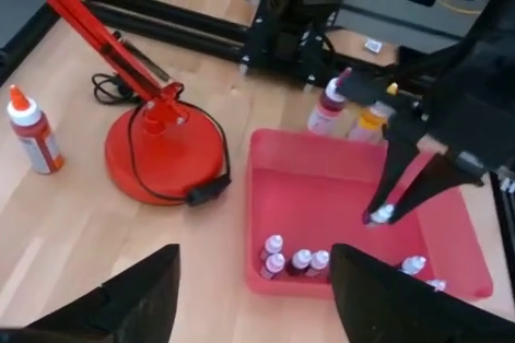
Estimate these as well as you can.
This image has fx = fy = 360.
Operator: Moving the small bottle at (30, 125) away from the photo's centre by pulling: which side is the puller on, left or right? Answer in JSON.
Robot: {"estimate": "left"}
Operator: Viewed from the camera, which direction does the small bottle at (30, 125) move if it trades places with the white cap at (276, 262): left or right? Answer in JSON.
Robot: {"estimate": "right"}
Operator: Calling sorted(objects, key=lambda o: o.y) on pixel coordinates with y pointing down, which is last, the white cap at (276, 262) or the small bottle at (30, 125)? Answer in JSON.
Robot: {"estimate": "the white cap"}
